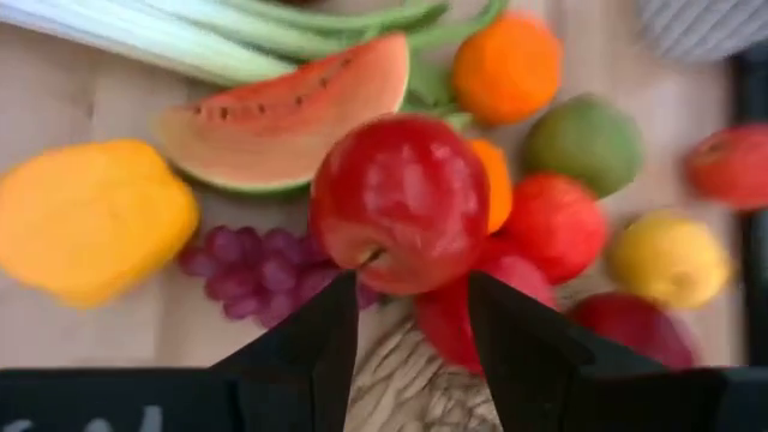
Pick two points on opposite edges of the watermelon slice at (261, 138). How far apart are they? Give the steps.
Real size ~ 12.3 cm
Opposite edges: (179, 167), (405, 90)
Size in pixels = sqrt((405 - 179)**2 + (167 - 90)**2) = 239 px
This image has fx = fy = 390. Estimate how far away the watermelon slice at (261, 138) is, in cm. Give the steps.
Distance from the camera = focal length * real size / size in pixels = 390 * 12.3 / 239 = 20.1 cm
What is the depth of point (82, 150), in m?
0.156
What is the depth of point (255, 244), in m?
0.209
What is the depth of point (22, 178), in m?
0.142
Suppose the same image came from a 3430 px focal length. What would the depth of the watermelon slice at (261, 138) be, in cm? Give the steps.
Distance from the camera = focal length * real size / size in pixels = 3430 * 12.3 / 239 = 176.5 cm
